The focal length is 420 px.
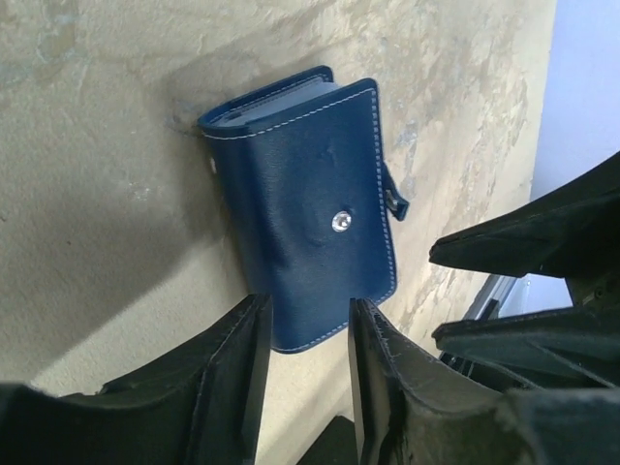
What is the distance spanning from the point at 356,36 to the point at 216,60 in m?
0.087

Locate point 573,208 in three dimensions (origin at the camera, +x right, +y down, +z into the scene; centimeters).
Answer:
(11.6, -1.0, 17.7)

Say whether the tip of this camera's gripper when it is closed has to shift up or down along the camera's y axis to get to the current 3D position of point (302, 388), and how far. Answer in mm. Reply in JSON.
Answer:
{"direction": "down", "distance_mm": 69}

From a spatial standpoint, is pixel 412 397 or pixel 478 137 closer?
pixel 412 397

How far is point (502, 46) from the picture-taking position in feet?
1.179

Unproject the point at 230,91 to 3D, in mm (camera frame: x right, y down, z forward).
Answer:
(-30, -52, 157)

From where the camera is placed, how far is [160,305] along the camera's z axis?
0.158m

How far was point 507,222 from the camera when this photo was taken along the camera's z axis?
190 mm

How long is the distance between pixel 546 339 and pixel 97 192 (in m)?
0.169

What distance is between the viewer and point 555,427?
0.030 meters

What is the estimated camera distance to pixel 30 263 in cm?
12.1

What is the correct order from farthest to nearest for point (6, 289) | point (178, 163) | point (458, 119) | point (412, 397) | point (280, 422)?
point (458, 119), point (280, 422), point (178, 163), point (6, 289), point (412, 397)

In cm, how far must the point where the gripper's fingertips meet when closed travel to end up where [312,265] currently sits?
2.5

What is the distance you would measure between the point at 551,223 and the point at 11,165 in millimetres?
201

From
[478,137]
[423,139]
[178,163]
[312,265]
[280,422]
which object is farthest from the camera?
[478,137]

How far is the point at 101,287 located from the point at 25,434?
111 mm

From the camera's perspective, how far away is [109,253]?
0.452 ft

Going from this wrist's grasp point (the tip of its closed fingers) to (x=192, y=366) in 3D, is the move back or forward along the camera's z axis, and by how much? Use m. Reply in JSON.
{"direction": "back", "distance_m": 0.066}

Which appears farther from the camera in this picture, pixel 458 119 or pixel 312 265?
pixel 458 119

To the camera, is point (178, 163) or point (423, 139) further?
point (423, 139)

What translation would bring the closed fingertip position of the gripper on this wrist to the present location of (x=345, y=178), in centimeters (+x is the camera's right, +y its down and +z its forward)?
(1.4, -4.6, 1.4)

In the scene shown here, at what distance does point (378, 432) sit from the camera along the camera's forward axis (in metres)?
0.080

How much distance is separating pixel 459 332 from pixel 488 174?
0.296 m

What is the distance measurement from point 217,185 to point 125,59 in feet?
0.175

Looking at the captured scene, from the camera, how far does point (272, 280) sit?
0.549ft

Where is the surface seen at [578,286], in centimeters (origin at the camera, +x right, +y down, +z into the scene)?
(13.9, 2.8, 20.8)

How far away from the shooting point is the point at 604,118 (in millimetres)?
524
